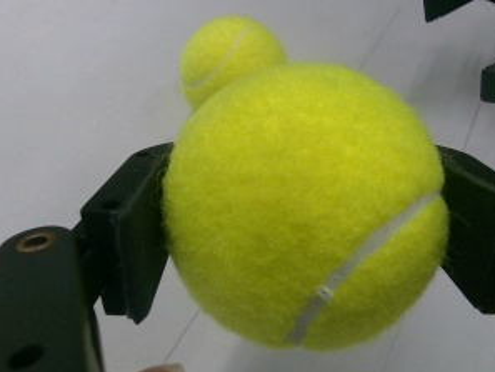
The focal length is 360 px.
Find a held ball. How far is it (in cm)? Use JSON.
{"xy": [229, 52], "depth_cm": 19.0}
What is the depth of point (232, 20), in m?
0.200
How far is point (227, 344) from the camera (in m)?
0.174
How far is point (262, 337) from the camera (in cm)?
8.2
